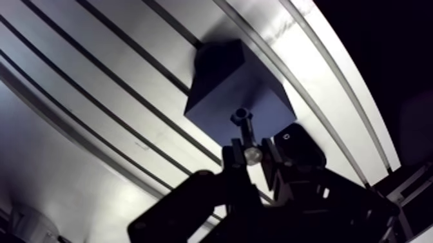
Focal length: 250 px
Input: Between the point at (83,217) and the bolt located at (245,132), what's closest to the camera?
Output: the bolt located at (245,132)
Input: Tell me the distance between the camera and the point at (308,37).
Output: around 0.238 m
Input: What is the distance between the camera and the point at (234,164)?
Output: around 0.139 m
Input: Please identify which of the point at (146,191) and the point at (197,100) is nearest the camera.
Output: the point at (197,100)
Input: Which one is deeper in the image, the point at (228,132) or the point at (187,78)?
Output: the point at (187,78)
Input: distance from the bolt located at (245,132) to the point at (187,78)?
Output: around 0.119 m
Input: Estimate how far the point at (234,164) lies from the point at (228,132) in the physical scene.
Output: around 0.092 m
